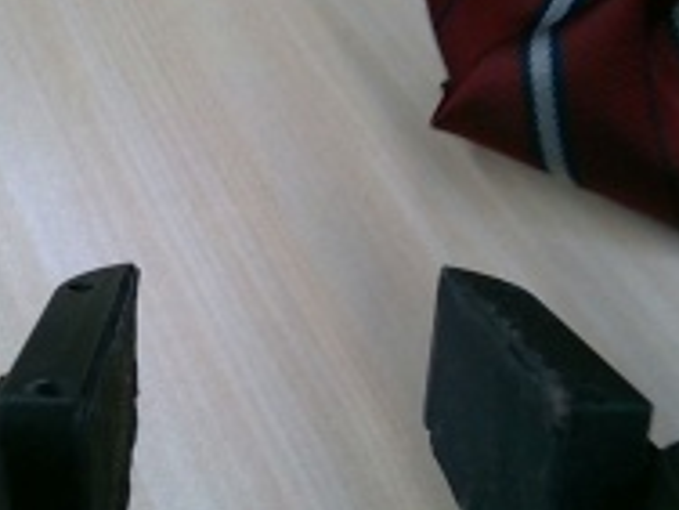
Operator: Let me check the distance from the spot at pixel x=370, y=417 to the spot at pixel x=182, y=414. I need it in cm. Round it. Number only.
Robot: 4
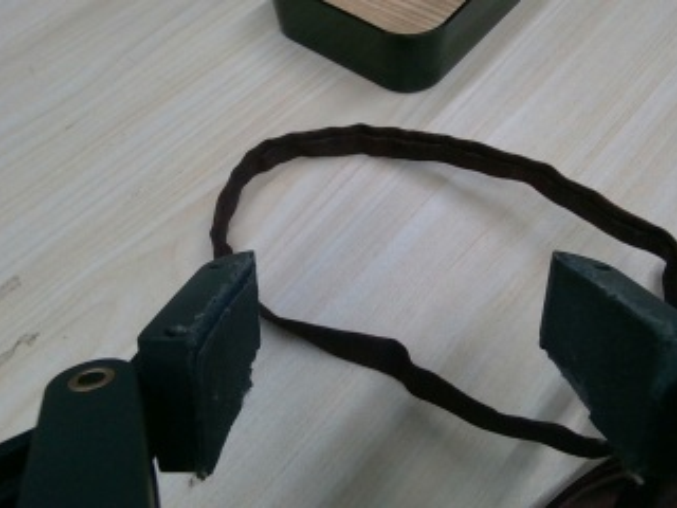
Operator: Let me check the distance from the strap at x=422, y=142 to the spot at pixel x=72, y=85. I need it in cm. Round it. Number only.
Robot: 18
